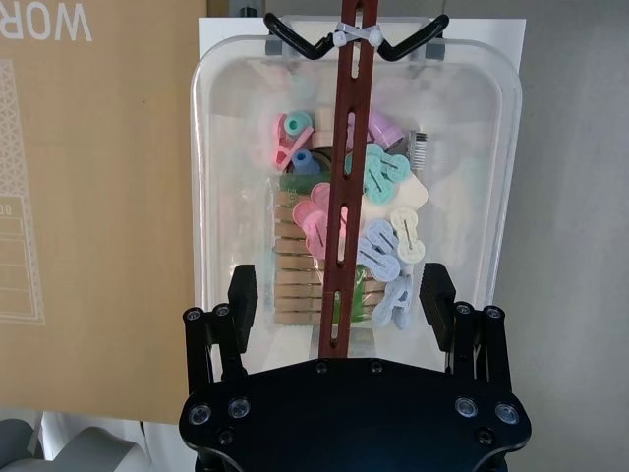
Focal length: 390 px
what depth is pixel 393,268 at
35.6 cm or so.
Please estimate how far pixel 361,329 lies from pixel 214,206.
About 20.3 cm.
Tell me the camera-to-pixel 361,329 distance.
Close to 38.2 cm.
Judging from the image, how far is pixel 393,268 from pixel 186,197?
Roughly 24.9 cm in a straight line.
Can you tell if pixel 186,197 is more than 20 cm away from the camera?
yes
